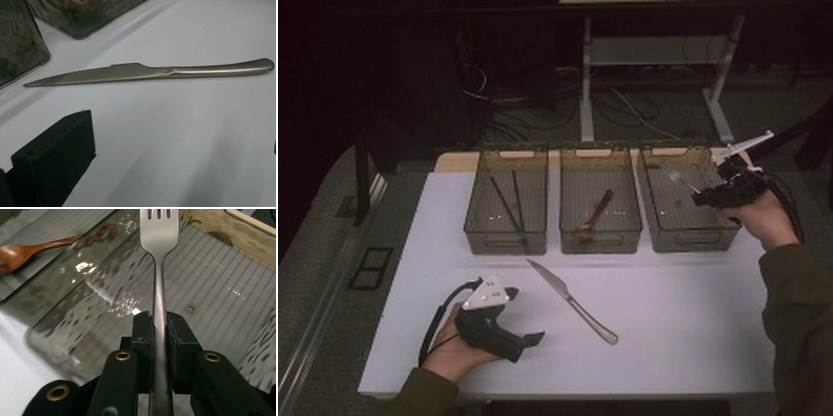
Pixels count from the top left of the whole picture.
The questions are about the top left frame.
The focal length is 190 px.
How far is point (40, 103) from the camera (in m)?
0.150
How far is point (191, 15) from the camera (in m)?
0.251
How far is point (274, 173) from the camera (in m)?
0.134
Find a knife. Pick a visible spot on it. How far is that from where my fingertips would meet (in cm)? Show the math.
Where the fingertips would meet: at (184, 117), depth ≈ 11.4 cm
Knife: at (157, 73), depth ≈ 17.7 cm
Ahead = object depth - fingertip depth = 17.7 - 11.4 = 6.3 cm
Right of the fingertips ≈ -1.9 cm
Down from the fingertips ≈ -3.7 cm
Total distance = √(ahead² + right² + down²) = √(6.3² + (-1.9)² + (-3.7)²) = 7.5 cm
